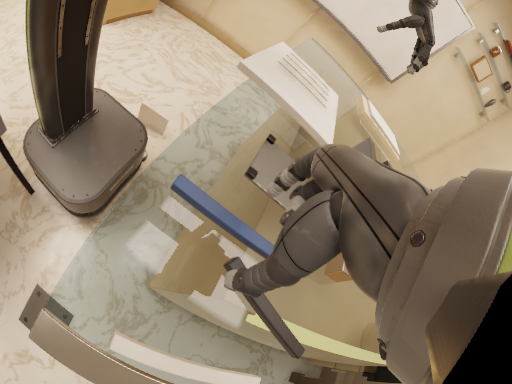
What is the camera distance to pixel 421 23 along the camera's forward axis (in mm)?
208

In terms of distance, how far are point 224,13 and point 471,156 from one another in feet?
9.267

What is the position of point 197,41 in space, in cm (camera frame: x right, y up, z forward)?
(-54.3, 139.7, 160.2)

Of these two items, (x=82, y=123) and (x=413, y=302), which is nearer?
(x=413, y=302)

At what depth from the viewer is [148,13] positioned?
1373 millimetres

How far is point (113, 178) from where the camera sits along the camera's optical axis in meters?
0.625

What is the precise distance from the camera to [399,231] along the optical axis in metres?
0.047

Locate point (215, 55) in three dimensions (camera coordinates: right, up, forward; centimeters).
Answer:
(-36.9, 124.3, 166.0)

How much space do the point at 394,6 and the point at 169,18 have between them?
80.85 inches

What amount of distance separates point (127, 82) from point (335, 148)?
1419 millimetres

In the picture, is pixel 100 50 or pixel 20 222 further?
pixel 100 50

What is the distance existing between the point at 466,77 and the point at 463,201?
8.110ft

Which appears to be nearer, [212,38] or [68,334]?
[68,334]

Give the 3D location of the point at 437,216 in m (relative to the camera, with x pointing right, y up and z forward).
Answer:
(0.039, -0.005, 0.035)

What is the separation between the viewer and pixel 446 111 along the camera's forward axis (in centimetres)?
144.5

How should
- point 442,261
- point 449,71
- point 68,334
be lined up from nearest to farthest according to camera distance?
point 442,261
point 68,334
point 449,71

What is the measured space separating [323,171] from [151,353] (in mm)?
161

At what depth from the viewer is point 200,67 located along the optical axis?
1476 mm

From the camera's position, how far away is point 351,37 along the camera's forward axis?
1.328m

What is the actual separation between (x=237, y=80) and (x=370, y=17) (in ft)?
4.255

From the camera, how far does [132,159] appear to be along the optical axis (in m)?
0.691

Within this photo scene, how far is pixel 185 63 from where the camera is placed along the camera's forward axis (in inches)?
54.98

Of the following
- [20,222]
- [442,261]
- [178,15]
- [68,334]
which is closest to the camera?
[442,261]
